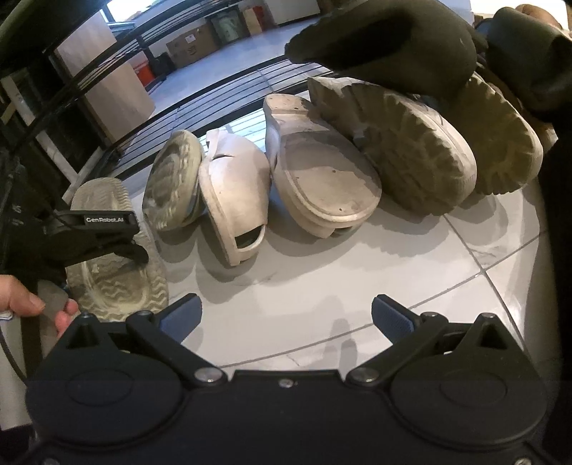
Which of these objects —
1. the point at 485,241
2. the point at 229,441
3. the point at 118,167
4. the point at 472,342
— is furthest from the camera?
the point at 118,167

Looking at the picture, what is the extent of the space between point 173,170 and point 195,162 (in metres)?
0.033

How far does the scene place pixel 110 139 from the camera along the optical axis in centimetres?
64.5

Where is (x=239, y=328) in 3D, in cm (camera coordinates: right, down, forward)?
(-3.9, 7.7, 21.1)

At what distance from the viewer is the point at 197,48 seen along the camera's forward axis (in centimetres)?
211.0

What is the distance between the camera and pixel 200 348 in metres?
0.208

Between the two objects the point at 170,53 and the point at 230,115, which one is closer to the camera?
the point at 230,115

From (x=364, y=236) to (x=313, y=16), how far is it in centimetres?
268.0

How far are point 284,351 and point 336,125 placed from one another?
24.9 cm

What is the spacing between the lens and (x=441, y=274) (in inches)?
7.16

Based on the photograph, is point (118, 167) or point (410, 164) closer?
point (410, 164)

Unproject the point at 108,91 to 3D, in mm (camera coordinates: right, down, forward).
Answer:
(-605, -486, 655)

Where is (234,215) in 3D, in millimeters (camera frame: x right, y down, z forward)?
(-36, -13, 184)

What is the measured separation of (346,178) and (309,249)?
0.234 ft

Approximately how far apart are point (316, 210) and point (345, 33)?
0.122 meters

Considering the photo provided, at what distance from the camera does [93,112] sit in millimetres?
570

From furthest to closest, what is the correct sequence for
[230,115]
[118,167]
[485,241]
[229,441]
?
[118,167] → [230,115] → [485,241] → [229,441]

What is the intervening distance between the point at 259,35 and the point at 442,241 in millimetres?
2718

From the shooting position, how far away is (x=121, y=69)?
0.753 m

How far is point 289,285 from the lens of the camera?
0.223 metres

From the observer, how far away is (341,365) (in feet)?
0.548

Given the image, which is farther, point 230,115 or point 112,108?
point 112,108

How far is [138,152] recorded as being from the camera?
634 millimetres
